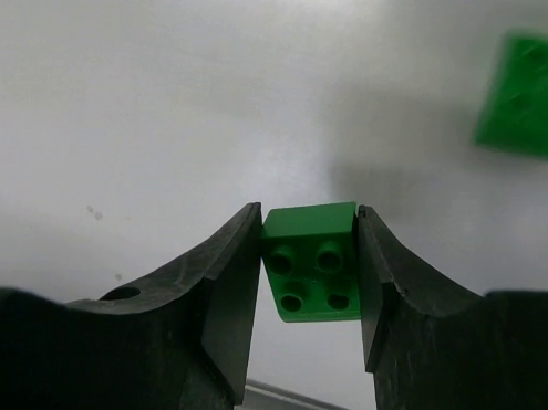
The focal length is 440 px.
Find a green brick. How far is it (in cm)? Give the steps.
Pixel: (308, 243)
Edges: (308, 207), (312, 321)
Size in pixels = sqrt((312 - 308)^2 + (321 - 207)^2) = 114 px
Actual size ≈ 3.8 cm
Distance = focal length * actual size / size in pixels = 440 * 3.8 / 114 = 14.7 cm
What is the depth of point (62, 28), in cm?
19.8
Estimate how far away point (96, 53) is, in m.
0.199
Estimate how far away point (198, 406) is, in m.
0.076
